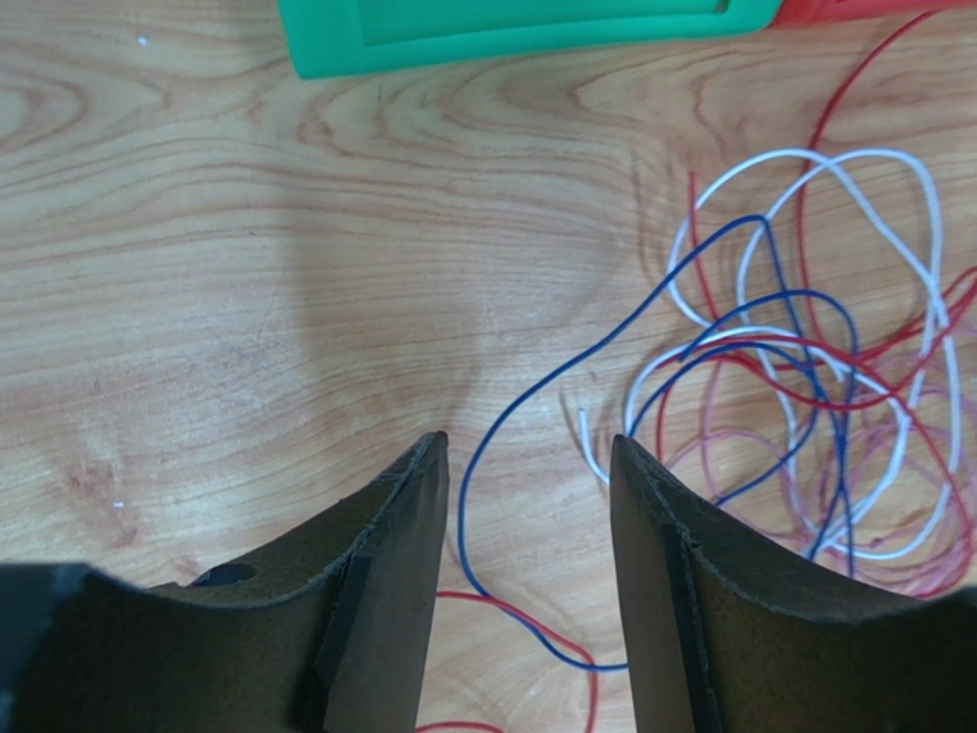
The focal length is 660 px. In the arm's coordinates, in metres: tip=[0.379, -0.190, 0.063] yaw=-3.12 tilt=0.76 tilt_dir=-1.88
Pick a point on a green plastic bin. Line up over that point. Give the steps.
Green plastic bin: at (353, 37)
Spot straight below the gripper: (477, 403)
Gap right in the picture ≈ -0.035 m
Gap up in the picture ≈ 0.089 m
Picture right, in the arm's axes = (cos(yaw), sin(yaw)) = (cos(-3.12), sin(-3.12)) = (-1.000, -0.022)
Picture up, in the arm's axes = (-sin(yaw), cos(yaw)) = (0.022, -1.000)
Move = gap right × picture right + gap up × picture up = -0.035 × (-1.000, -0.022) + 0.089 × (0.022, -1.000) = (0.037, -0.088) m
Goal = tip + move = (0.379, -0.190) + (0.037, -0.088) = (0.416, -0.278) m
Distance to move = √(0.037² + (-0.088)²) = 0.095 m
Lined up before moving (within 0.02 m)? 0.095 ≥ 0.02, so no
